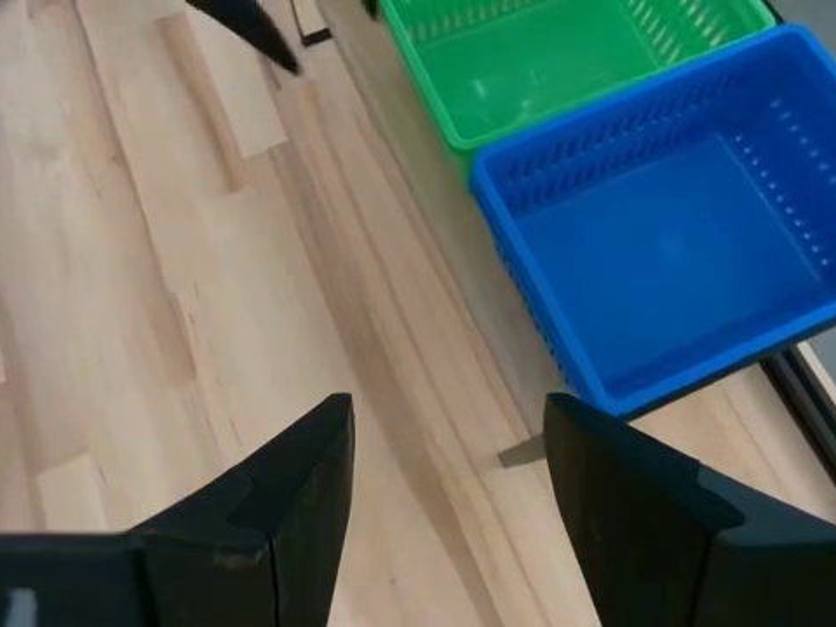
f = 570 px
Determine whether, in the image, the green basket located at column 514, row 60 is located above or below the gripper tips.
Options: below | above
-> above
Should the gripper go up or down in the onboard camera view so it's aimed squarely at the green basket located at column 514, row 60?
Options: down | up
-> up
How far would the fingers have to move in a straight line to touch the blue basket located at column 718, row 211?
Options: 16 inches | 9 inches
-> 9 inches
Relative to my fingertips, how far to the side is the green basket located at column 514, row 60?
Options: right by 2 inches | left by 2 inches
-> right by 2 inches
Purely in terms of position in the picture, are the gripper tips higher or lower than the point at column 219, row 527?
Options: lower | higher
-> higher
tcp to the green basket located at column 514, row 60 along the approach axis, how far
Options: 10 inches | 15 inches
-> 10 inches
